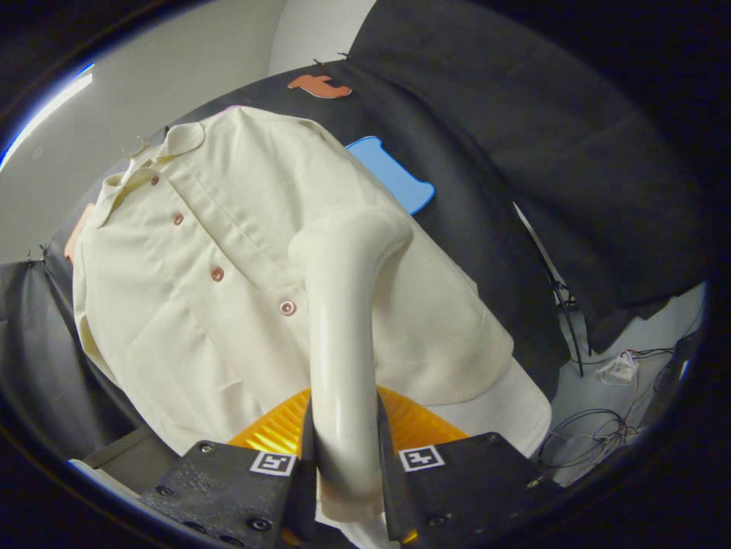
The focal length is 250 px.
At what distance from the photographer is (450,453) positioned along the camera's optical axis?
0.059 meters

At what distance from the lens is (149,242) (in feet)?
0.664

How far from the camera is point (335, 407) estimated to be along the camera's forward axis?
9.7 centimetres

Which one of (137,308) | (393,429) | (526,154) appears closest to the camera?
(393,429)

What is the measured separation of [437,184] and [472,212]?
0.436 ft

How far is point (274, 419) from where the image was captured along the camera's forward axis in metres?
0.092

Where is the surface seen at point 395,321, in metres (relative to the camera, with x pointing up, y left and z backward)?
(-0.043, -0.025, -0.198)

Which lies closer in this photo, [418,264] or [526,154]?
[418,264]

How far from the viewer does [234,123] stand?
269 mm

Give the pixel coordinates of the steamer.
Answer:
[342, 328]

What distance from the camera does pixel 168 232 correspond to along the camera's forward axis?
8.18 inches

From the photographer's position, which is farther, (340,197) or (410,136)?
(410,136)

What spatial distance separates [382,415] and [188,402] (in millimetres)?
201

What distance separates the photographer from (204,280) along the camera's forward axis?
0.199 metres

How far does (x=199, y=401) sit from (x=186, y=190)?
26.8cm

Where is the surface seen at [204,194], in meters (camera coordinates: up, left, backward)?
(0.106, 0.179, -0.226)

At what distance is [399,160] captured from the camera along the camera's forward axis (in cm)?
67.2

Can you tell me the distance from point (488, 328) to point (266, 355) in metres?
0.192
